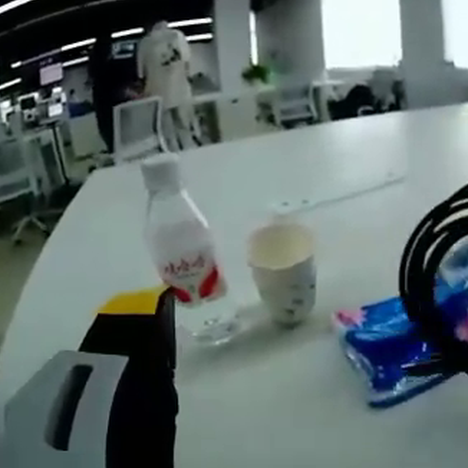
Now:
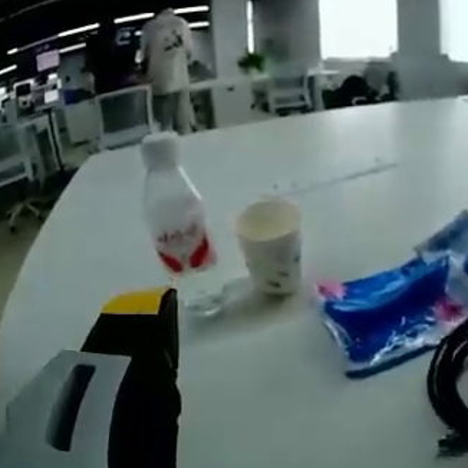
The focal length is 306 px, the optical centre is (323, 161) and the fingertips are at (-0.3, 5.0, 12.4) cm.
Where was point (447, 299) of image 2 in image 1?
out of view
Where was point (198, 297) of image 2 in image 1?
[209, 327]
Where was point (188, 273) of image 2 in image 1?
[197, 303]
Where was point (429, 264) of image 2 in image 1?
[453, 286]
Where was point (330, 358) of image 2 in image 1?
[351, 388]
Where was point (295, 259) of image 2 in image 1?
[310, 285]
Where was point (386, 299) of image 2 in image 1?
[410, 325]
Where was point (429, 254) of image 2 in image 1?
[451, 274]
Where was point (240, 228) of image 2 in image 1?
[251, 255]
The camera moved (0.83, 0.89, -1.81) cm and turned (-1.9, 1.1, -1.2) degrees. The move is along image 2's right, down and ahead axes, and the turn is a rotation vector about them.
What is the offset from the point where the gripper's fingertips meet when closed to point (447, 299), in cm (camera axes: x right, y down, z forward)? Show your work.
Same point in image 1: out of view, so can't triangulate
Depth ~ 25.8 cm
Right of the camera ~ 12.0 cm
Down from the camera ~ 13.3 cm
Offset = (right, down, depth) - fingertips = (12.0, 13.3, 25.8) - (-0.3, 5.0, 12.4) = (12.3, 8.3, 13.4) cm
Between the fingers? no
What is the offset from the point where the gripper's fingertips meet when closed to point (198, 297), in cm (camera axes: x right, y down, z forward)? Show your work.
Same point in image 1: (209, 327)
Lens distortion: too large to triangulate
Depth ~ 24.9 cm
Right of the camera ~ -11.7 cm
Down from the camera ~ 12.7 cm
Offset = (right, down, depth) - fingertips = (-11.7, 12.7, 24.9) - (-0.3, 5.0, 12.4) = (-11.4, 7.7, 12.5) cm
Between the fingers? no
